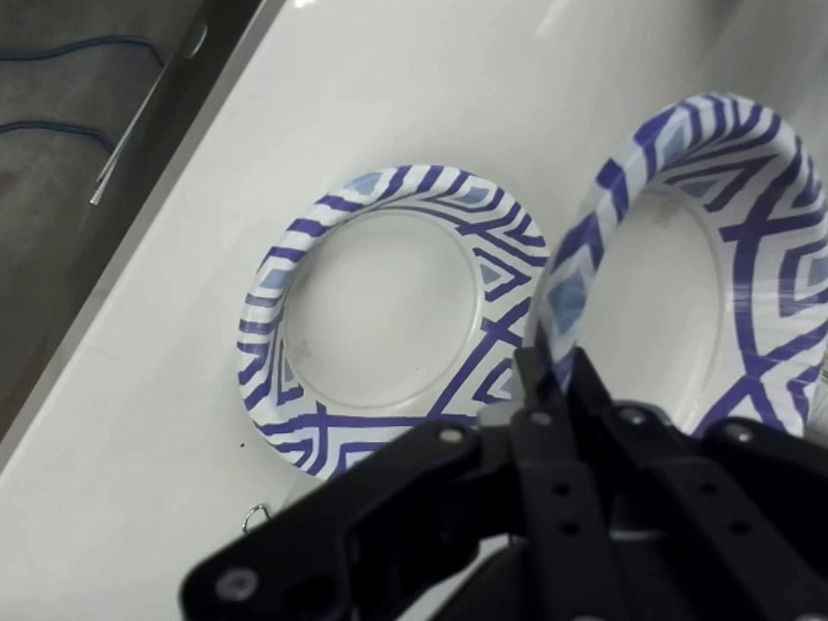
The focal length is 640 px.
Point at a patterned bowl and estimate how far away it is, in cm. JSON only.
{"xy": [384, 325], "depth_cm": 31.0}
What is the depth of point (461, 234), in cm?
29.8
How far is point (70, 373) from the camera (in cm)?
26.5
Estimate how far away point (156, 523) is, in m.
0.302
